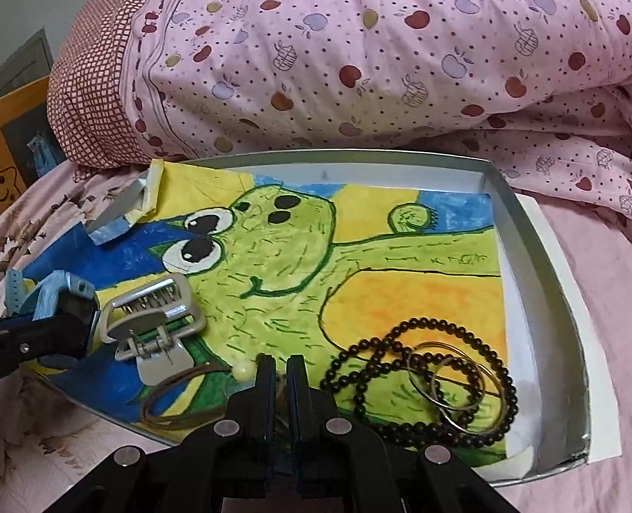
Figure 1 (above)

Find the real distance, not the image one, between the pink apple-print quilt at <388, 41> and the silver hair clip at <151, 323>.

about 248 millimetres

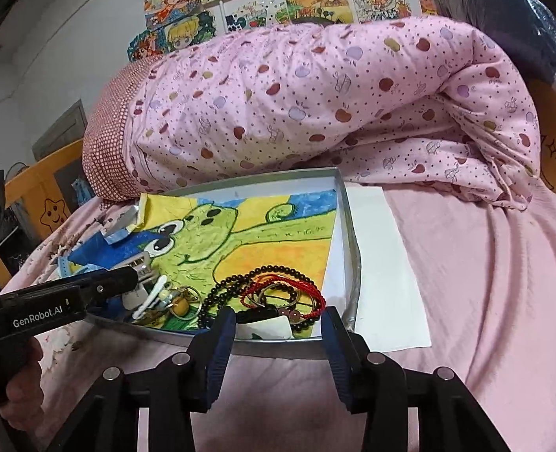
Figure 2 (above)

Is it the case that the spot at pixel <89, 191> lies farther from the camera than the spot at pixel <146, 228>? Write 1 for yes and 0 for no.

1

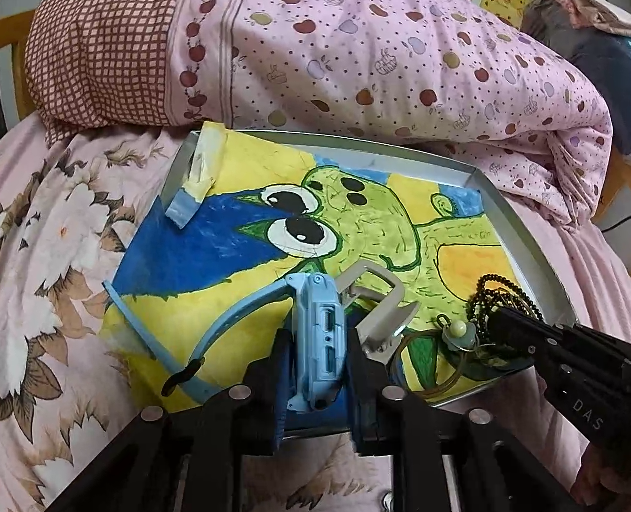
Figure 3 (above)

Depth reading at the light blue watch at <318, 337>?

about 97 millimetres

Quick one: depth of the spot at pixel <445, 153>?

about 368 millimetres

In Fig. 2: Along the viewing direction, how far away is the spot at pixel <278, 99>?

about 268 millimetres

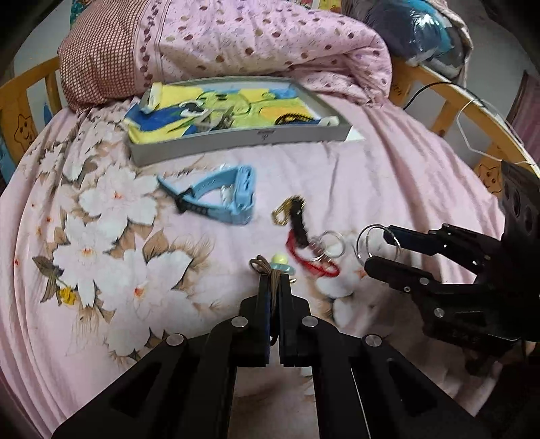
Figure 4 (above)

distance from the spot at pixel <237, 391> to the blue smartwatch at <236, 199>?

about 148 millimetres

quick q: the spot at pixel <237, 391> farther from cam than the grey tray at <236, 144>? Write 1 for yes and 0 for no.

0

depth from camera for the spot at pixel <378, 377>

about 45 millimetres

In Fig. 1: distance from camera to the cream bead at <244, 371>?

about 136 millimetres

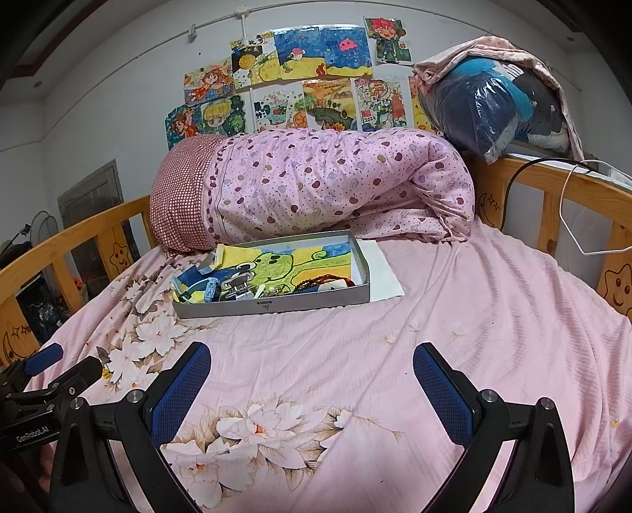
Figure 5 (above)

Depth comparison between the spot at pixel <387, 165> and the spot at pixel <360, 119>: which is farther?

the spot at pixel <360, 119>

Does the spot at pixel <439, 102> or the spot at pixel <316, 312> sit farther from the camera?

the spot at pixel <439, 102>

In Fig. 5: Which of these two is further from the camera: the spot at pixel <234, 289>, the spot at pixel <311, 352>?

the spot at pixel <234, 289>

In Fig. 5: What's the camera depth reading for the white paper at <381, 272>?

about 446 millimetres

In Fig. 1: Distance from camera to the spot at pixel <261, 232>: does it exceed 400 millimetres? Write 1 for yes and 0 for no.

0

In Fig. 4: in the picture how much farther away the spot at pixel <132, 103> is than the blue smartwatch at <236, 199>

about 160 millimetres

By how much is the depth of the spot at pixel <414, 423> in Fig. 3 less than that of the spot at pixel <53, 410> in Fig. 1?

75 millimetres

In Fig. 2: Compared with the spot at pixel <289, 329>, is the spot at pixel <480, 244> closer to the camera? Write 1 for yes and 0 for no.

0

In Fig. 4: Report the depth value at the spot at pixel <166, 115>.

about 301 millimetres

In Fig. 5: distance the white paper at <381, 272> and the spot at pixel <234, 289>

about 271 millimetres

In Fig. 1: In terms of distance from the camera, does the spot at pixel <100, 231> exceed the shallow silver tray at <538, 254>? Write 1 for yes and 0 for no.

1

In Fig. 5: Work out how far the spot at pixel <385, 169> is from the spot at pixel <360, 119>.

about 828 millimetres

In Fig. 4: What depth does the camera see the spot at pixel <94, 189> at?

about 182 millimetres

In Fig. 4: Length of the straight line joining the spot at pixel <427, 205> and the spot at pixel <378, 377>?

about 313 millimetres

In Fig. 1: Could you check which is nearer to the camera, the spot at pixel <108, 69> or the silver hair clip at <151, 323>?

the silver hair clip at <151, 323>

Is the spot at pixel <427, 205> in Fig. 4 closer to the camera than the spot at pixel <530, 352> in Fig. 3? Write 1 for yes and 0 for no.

0

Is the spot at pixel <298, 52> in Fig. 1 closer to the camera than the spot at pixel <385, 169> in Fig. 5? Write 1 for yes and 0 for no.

1

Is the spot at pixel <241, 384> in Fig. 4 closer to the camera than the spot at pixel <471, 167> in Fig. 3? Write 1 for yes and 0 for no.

1

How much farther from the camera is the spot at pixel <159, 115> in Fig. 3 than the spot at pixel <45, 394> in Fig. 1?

103 millimetres

